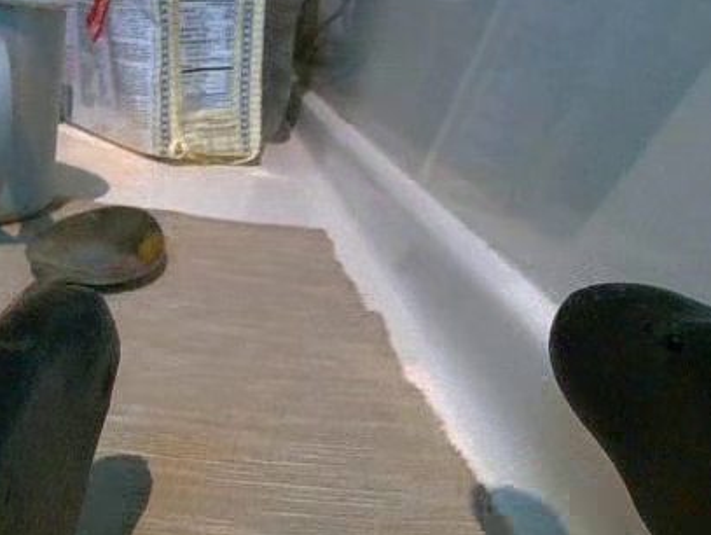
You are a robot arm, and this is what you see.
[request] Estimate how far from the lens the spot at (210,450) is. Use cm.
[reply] Close to 14.6 centimetres.
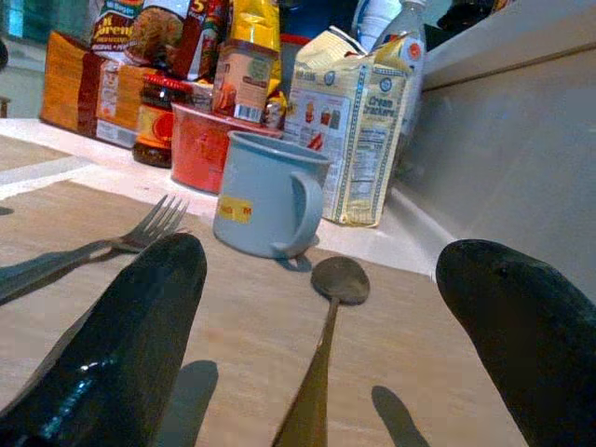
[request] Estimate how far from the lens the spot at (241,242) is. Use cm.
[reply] Close to 27.3 centimetres.
